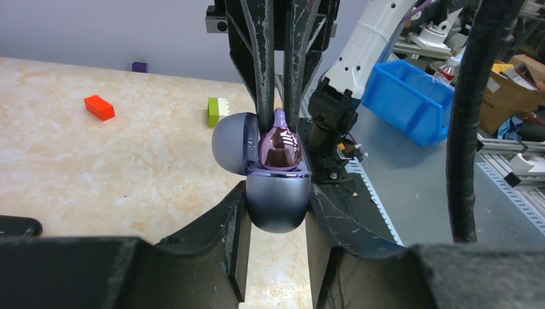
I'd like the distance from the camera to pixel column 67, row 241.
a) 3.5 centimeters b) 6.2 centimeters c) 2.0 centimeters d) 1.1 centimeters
a
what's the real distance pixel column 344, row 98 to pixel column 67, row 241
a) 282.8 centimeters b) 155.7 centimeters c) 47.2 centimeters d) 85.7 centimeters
c
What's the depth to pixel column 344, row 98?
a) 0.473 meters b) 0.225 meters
a
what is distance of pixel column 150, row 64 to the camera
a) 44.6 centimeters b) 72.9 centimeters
b
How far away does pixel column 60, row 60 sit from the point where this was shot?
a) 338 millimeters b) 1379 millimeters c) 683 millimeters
c
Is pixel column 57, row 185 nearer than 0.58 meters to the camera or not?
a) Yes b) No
a
